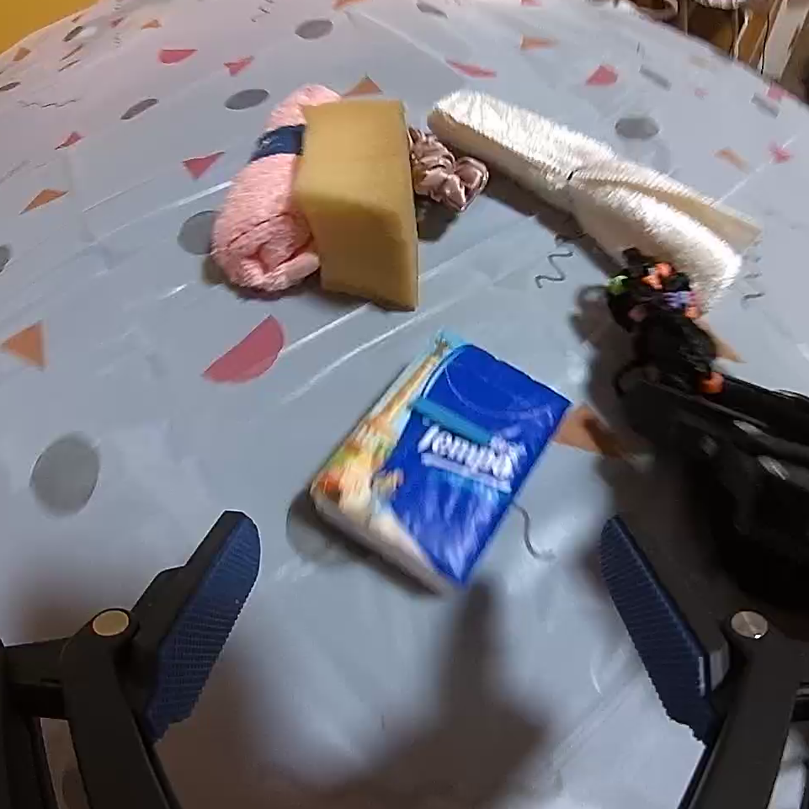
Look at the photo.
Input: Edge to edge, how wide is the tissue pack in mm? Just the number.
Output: 53
